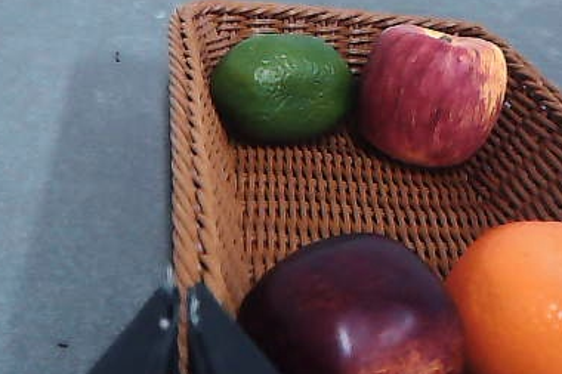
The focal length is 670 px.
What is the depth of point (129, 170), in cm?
35.5
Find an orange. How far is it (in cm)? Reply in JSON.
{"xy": [544, 291], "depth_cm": 21.1}
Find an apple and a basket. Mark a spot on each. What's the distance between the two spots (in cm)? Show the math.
Apple: at (432, 86), depth ≈ 32.6 cm
Basket: at (249, 203), depth ≈ 32.1 cm
Difference in the image plane ≈ 10.5 cm
Depth difference = 32.6 - 32.1 = 0.5 cm
Total distance = √(difference in the image plane² + depth difference²) = √(10.5² + 0.5²) = 10.5 cm
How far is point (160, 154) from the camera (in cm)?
37.0
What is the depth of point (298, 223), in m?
0.315
